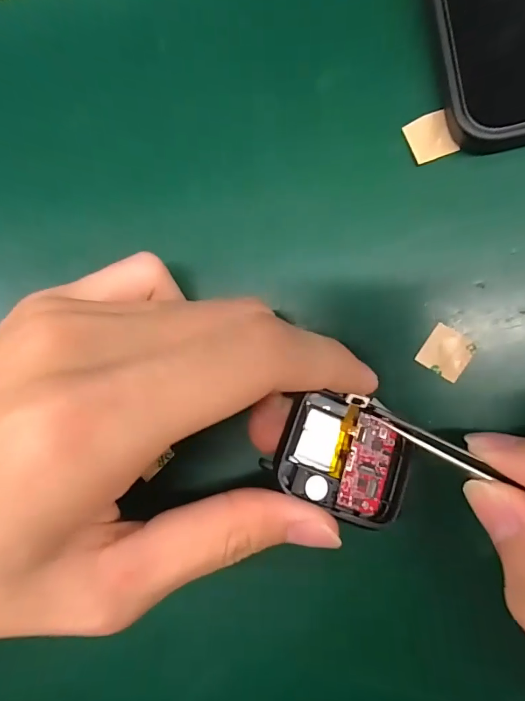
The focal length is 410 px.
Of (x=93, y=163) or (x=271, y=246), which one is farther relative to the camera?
(x=271, y=246)

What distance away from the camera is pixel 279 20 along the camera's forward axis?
439 mm

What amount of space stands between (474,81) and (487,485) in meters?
0.124

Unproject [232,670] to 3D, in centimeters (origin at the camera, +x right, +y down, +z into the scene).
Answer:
(-1.2, 12.6, 16.1)

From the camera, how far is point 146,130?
421mm

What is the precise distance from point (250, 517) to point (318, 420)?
36mm

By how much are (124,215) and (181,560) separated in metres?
0.387

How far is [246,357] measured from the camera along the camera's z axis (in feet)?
0.300

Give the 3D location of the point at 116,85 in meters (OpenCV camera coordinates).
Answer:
(-0.139, -0.251, 0.389)

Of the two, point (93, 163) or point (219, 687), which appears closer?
point (219, 687)

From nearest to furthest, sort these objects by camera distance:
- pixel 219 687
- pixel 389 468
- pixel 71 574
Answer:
pixel 71 574
pixel 389 468
pixel 219 687

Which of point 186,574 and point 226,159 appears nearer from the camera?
point 186,574

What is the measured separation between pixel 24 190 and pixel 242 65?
27.8 centimetres

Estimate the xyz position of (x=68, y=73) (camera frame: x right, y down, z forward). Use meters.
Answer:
(-0.166, -0.236, 0.350)

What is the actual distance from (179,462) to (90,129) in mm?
354

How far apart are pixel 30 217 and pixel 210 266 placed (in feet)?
0.663

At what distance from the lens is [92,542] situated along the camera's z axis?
0.104 m

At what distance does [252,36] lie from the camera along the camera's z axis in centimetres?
43.9

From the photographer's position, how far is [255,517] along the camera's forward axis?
11.3 centimetres

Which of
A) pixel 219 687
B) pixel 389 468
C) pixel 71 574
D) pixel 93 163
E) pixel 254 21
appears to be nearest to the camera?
pixel 71 574

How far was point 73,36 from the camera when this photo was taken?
34.7 centimetres

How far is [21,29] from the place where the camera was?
0.308 meters

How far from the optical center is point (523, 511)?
0.104 meters
